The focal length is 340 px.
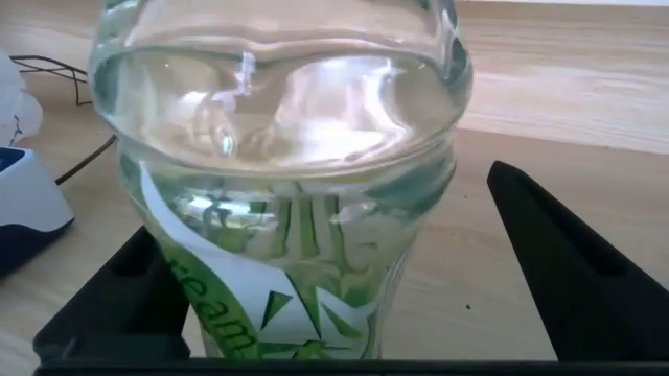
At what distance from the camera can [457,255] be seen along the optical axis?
26.1 cm

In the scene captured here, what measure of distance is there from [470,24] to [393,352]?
35.3 cm

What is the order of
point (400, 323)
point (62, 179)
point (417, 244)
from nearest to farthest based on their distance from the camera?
1. point (400, 323)
2. point (417, 244)
3. point (62, 179)

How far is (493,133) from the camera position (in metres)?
0.43

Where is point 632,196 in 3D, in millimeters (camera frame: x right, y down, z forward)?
(284, 5, 323)

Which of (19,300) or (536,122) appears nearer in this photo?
(19,300)

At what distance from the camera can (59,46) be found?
669mm

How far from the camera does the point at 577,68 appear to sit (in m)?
0.37

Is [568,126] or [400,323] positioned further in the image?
[568,126]

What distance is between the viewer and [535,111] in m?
0.41

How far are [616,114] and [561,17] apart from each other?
0.13 m

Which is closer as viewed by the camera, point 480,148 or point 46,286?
point 46,286

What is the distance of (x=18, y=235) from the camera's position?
243 mm

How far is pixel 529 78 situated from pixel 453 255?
10.24 inches

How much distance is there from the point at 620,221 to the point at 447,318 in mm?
197

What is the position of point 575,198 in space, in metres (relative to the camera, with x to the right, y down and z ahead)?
(0.227, 0.007, 0.320)

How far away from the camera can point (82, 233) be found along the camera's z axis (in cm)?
28.0

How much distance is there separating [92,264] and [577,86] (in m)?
0.50

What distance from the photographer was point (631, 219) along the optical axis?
0.30 metres

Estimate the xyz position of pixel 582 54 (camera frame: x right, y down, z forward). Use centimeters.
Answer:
(26.6, -14.6, 36.2)

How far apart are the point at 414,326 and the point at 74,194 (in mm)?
326

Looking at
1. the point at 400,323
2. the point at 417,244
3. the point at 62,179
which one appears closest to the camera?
the point at 400,323

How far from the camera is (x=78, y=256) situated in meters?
0.26
